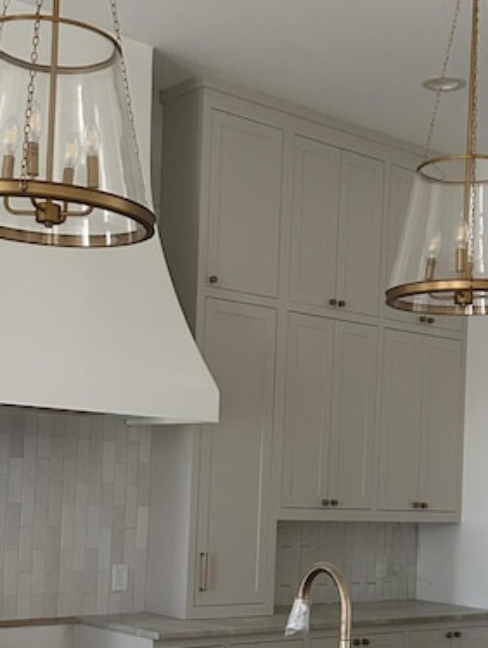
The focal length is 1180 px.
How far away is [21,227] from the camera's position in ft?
7.64

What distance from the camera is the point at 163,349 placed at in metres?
4.19

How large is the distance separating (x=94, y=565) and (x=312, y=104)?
6.83 feet

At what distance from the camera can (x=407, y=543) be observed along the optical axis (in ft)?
18.8

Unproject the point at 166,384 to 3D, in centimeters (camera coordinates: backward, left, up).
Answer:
(-414, 27, -21)

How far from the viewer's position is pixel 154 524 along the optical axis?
15.6 ft

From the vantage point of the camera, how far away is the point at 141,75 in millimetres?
4430

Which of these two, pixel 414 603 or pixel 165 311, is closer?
pixel 165 311

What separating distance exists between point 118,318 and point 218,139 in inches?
39.6

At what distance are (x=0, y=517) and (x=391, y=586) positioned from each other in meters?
2.09

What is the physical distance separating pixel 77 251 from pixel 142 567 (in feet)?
4.56

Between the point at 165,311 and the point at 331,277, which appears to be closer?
the point at 165,311

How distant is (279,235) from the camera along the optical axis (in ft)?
16.1

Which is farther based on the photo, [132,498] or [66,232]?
[132,498]

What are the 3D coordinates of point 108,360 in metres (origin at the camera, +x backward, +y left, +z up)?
(-4.02, 0.45, -0.13)

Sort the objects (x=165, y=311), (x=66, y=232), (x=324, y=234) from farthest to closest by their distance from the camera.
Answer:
(x=324, y=234) → (x=165, y=311) → (x=66, y=232)

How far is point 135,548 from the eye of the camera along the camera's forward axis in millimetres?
4749

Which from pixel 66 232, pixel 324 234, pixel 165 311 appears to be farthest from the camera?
pixel 324 234

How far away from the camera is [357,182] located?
5.24 m

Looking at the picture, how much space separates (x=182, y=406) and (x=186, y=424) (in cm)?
41

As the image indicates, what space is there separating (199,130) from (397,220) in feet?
3.74

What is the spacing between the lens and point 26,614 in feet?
14.5

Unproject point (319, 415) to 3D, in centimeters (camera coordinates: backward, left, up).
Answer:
(-501, -32, -39)
